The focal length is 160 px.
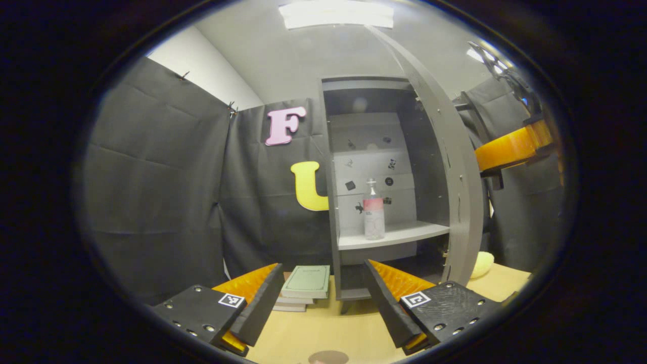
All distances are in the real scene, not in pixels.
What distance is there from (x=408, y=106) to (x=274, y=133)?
0.870 m

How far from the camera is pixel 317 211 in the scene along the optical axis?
0.904 meters

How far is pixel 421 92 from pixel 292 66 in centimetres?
221.7

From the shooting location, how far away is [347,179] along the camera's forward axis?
2.452ft

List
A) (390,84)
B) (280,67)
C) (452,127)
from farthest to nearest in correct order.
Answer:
(280,67) > (390,84) > (452,127)

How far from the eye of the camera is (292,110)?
110.3 centimetres

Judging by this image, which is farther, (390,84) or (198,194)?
(198,194)

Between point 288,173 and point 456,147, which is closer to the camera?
point 456,147

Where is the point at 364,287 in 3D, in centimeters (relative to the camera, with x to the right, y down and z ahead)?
(14.4, 39.9, 42.7)

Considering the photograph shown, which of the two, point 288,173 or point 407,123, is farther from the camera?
point 288,173

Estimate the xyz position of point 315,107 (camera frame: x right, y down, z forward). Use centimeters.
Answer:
(-5.2, -66.1, 111.0)

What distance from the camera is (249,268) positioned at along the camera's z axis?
2.899 ft

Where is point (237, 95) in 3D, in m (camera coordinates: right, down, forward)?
(-1.171, -1.386, 1.692)

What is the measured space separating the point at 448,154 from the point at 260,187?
97.7 cm

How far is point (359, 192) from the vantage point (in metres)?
0.728

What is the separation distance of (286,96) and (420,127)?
8.879 ft

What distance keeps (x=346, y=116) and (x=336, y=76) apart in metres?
0.311

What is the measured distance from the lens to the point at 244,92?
1880mm

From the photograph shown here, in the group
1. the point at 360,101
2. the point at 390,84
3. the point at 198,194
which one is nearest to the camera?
the point at 390,84

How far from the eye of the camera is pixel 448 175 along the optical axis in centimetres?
38.7

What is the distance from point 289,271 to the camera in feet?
2.838

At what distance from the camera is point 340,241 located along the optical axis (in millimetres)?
478

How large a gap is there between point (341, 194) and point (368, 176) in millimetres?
163
